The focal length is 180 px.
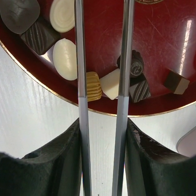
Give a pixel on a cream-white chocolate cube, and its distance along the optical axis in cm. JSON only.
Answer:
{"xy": [110, 84], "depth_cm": 18.2}

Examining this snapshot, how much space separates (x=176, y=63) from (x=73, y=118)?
0.140 m

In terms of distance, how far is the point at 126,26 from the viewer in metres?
0.107

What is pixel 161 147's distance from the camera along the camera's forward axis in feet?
0.279

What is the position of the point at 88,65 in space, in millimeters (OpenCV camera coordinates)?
(-10, -35, 191)

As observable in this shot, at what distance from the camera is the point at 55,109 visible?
0.214m

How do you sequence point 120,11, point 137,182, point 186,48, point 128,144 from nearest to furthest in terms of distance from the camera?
point 137,182 → point 128,144 → point 120,11 → point 186,48

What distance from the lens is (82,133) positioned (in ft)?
0.379

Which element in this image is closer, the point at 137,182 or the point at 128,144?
the point at 137,182

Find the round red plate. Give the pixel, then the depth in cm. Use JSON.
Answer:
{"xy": [175, 45], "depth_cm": 19.3}

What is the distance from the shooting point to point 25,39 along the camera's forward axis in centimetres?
15.9

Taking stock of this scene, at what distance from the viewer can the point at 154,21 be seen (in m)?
0.179

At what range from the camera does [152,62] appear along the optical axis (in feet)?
0.652

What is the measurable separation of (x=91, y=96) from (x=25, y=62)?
0.225 ft

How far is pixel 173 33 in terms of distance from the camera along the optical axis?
187 millimetres

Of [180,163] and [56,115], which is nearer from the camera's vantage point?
[180,163]

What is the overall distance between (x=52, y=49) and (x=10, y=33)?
0.038 m

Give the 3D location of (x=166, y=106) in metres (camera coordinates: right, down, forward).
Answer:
(0.081, 0.010, 0.205)

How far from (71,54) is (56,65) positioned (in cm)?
1.8
